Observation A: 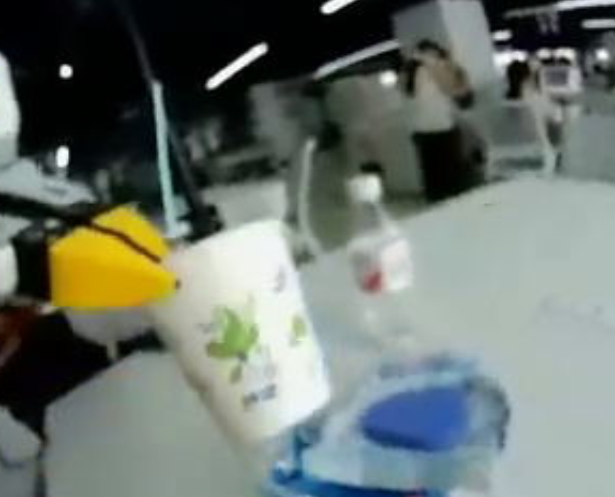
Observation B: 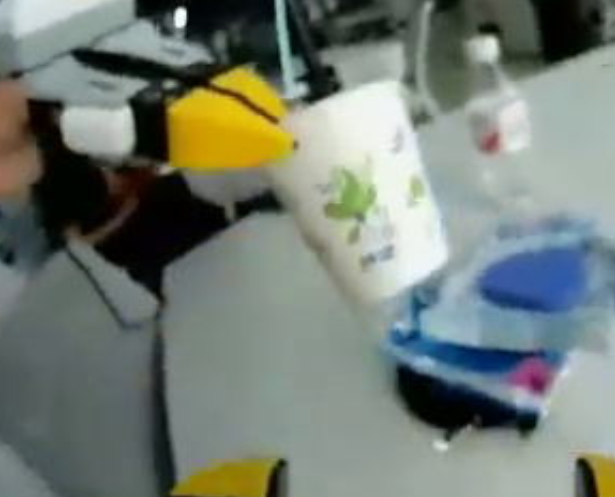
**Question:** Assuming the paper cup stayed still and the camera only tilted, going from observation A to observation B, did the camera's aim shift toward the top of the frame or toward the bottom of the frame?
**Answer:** toward the bottom of the frame

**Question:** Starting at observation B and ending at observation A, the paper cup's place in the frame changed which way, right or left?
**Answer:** left

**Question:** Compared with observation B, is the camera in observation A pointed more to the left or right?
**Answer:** right

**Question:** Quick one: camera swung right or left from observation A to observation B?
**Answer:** left

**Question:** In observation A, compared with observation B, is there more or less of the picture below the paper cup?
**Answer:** less

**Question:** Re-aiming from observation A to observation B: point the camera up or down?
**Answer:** down

